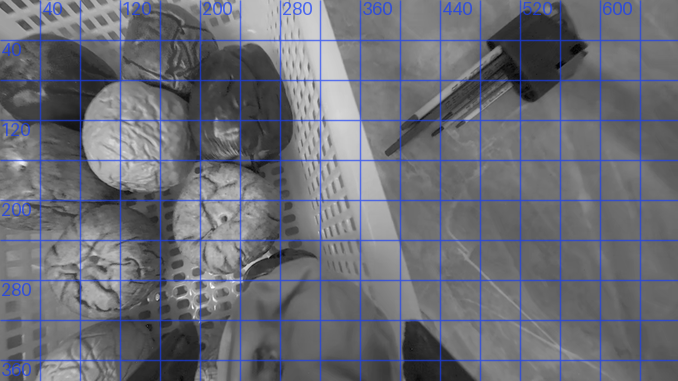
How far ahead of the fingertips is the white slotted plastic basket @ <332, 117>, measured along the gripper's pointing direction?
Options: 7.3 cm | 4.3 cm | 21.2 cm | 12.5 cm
7.3 cm

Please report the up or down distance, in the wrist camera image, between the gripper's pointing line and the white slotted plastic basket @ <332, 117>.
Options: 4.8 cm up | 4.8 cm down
4.8 cm up

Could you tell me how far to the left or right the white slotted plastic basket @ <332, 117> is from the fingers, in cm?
1.6 cm to the right

